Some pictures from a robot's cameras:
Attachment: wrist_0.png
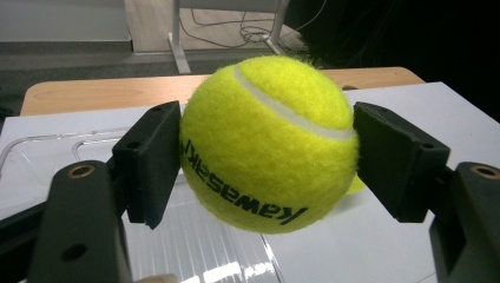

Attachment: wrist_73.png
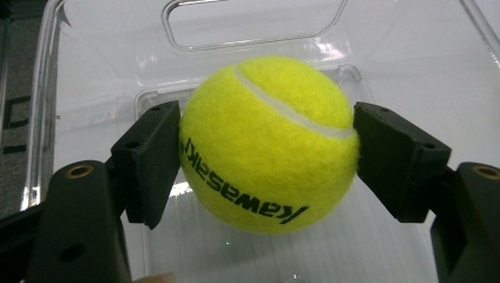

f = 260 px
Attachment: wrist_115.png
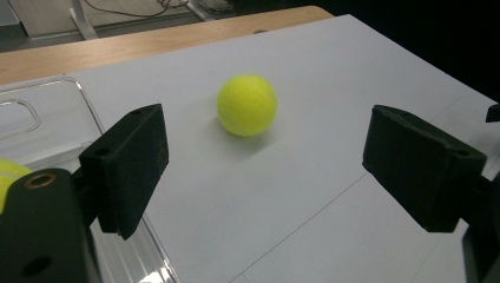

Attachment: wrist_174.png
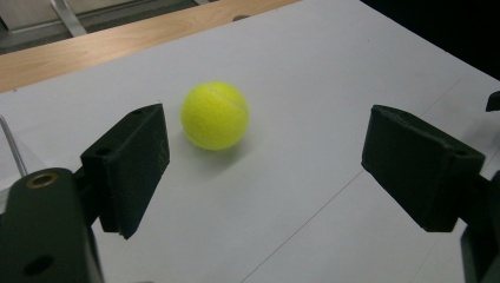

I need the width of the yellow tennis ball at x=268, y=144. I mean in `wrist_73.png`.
Around 6.7 centimetres, I'd say.

